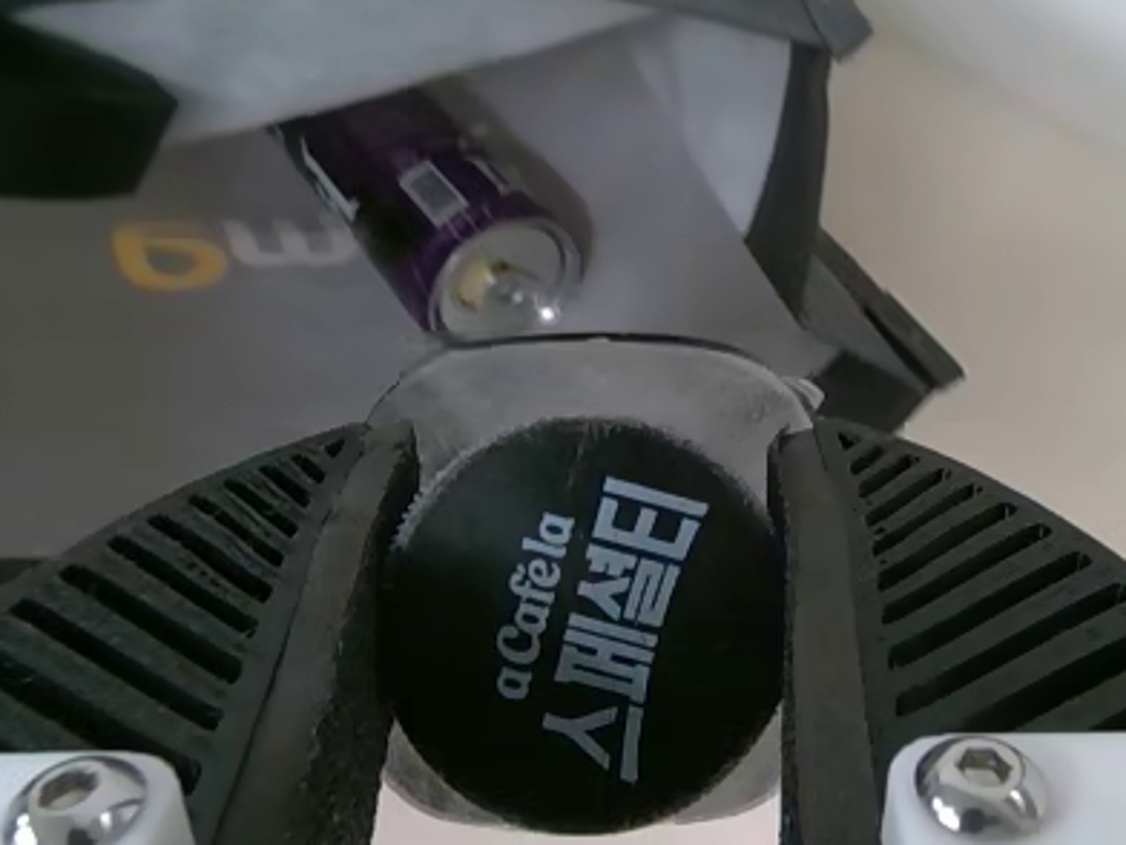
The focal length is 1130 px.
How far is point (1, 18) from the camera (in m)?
0.21
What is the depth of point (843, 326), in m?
0.29
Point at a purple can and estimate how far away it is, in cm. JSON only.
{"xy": [481, 262], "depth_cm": 36.0}
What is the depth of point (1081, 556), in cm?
9.1
